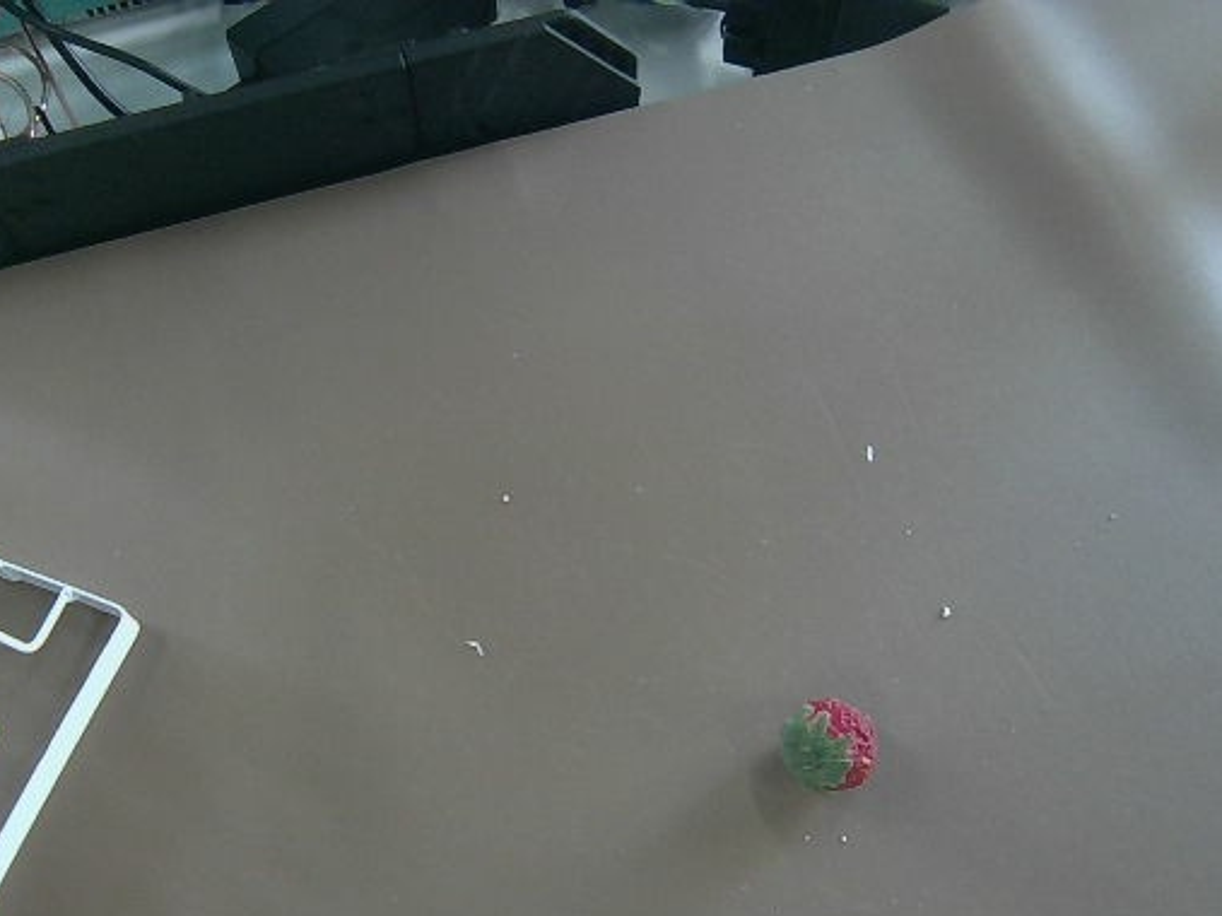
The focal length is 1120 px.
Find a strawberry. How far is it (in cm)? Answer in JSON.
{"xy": [827, 736], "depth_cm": 37.7}
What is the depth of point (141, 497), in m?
0.448
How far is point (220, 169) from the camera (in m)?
0.487
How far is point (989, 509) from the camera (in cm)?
44.1
